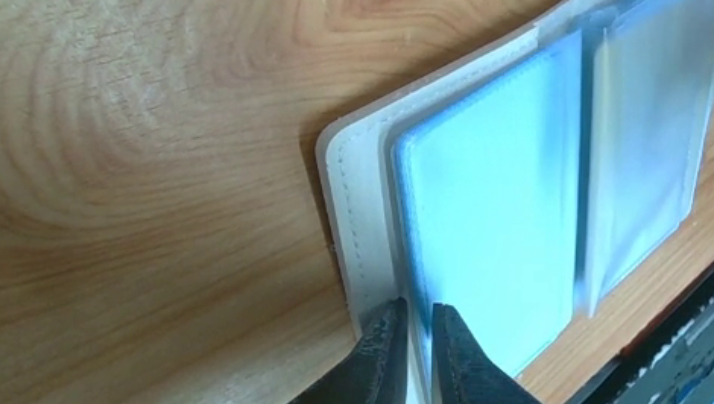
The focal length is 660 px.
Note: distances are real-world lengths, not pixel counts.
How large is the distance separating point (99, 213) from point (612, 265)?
0.158 meters

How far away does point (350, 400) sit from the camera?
0.293 feet

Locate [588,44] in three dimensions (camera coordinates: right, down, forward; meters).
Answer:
(0.056, -0.038, 0.155)

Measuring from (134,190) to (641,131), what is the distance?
0.143m

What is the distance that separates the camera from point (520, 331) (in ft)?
0.590

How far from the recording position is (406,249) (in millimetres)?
137

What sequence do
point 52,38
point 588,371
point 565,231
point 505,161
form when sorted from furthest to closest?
point 588,371, point 565,231, point 505,161, point 52,38

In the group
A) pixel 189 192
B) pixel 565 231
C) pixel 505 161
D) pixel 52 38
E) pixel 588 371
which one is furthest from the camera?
pixel 588 371

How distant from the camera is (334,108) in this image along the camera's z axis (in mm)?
122

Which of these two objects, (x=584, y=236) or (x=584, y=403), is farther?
(x=584, y=403)

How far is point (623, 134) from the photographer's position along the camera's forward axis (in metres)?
0.177

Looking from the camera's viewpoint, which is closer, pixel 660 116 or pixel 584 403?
pixel 660 116

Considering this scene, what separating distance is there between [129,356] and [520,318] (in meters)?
0.105

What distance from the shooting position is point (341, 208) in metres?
0.125

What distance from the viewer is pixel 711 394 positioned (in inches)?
15.68

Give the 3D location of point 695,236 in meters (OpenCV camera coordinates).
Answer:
(0.149, 0.015, 0.275)

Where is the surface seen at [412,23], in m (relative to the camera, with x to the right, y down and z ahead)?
(0.011, -0.034, 0.126)

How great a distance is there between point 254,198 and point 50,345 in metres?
0.039

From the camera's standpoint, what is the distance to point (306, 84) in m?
0.116

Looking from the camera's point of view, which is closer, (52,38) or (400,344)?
(52,38)

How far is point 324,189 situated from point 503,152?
0.151ft

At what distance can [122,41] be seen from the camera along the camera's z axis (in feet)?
0.308

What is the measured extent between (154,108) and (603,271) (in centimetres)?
15.1
